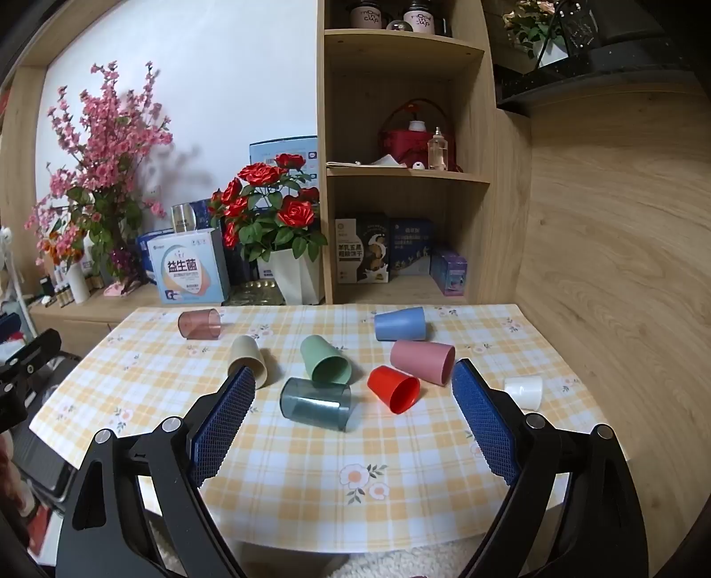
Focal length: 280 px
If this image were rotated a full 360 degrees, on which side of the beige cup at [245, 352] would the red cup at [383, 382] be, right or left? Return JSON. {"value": "right"}
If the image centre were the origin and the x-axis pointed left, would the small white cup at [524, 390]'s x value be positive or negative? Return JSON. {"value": "negative"}
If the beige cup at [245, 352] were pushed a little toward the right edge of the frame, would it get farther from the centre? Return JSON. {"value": "no"}
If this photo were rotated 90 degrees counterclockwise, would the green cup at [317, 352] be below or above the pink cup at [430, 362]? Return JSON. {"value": "below"}
